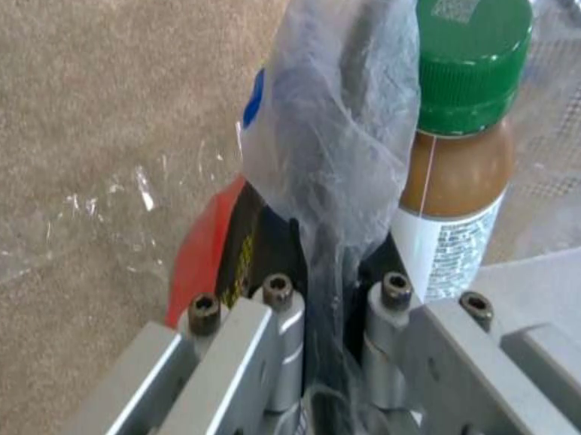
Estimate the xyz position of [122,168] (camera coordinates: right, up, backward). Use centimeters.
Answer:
(-20.0, 4.3, -42.9)

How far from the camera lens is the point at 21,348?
0.368m

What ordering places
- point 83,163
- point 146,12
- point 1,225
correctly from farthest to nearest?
point 146,12
point 83,163
point 1,225

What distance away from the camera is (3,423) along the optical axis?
360mm

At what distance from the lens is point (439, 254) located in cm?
16.0

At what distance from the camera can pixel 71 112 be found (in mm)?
406

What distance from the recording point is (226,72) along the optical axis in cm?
50.9

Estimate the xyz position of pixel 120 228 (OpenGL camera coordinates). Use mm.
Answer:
(-199, -9, -423)

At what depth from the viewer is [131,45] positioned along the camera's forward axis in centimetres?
44.6

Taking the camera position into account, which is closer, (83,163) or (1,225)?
(1,225)

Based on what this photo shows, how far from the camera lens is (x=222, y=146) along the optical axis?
1.629 ft

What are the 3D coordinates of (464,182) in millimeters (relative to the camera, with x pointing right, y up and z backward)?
(70, 11, -151)

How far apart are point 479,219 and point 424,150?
34mm

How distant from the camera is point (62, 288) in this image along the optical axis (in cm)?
38.9

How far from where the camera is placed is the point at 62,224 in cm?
39.3

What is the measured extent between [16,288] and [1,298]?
0.047 ft

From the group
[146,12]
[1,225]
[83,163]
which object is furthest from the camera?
[146,12]

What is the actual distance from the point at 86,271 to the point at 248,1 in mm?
357

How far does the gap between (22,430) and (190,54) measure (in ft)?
1.224

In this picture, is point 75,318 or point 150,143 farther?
point 150,143

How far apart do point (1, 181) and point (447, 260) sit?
42.3 cm

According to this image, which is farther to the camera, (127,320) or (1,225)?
(127,320)

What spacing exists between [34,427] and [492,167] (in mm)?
448
